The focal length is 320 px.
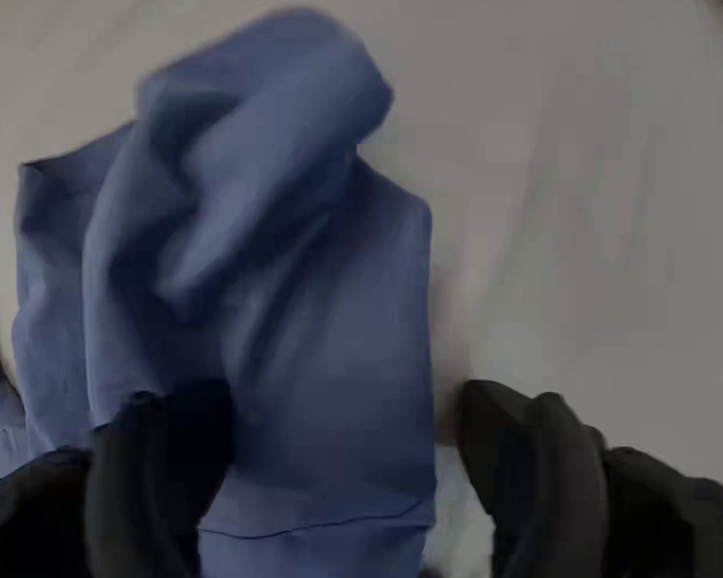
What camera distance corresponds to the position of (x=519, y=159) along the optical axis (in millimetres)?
103

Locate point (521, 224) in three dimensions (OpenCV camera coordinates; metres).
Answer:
(0.059, -0.022, 0.106)

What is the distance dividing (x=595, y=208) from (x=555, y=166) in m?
0.02

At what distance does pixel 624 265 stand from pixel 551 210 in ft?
0.13

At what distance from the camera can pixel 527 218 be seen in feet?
0.34

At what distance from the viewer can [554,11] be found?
10.0 cm

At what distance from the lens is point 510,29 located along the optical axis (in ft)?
0.34

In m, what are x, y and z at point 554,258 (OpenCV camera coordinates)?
(0.072, -0.009, 0.104)

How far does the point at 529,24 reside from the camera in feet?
0.34

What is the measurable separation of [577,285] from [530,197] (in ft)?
0.12

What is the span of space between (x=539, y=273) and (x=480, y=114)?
0.07 metres

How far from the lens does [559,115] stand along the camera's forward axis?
102 millimetres

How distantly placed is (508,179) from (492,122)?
0.079ft

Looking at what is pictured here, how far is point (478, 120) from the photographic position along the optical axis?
0.346 ft

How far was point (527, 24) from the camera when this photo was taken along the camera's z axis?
0.10 metres

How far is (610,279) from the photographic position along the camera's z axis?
10.1cm

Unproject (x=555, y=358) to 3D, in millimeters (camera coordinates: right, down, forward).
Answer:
(72, 27, 103)

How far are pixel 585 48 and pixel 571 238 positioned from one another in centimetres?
10.0
